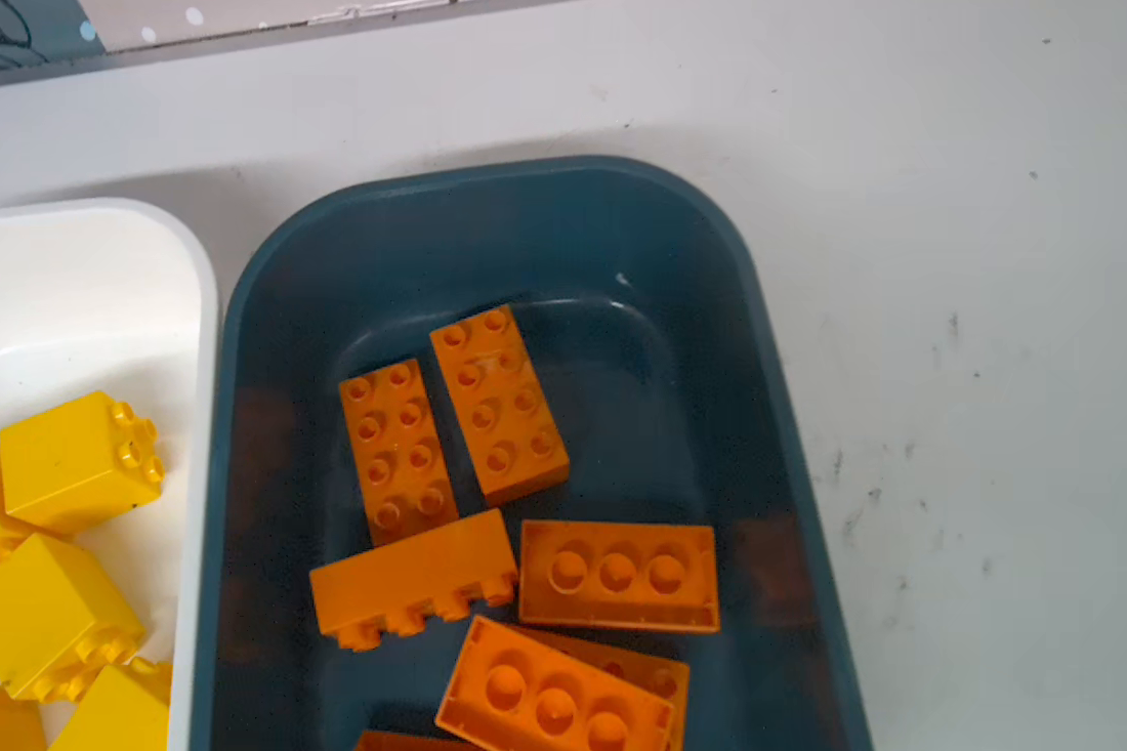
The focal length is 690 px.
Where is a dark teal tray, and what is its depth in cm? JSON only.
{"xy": [615, 258], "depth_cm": 25.2}
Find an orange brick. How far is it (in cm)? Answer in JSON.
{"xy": [533, 702], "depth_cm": 20.4}
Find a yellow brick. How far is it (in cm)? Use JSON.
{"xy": [82, 467], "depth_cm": 23.8}
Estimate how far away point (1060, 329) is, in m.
0.260
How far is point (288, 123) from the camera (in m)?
0.331
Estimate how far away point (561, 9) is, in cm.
34.1
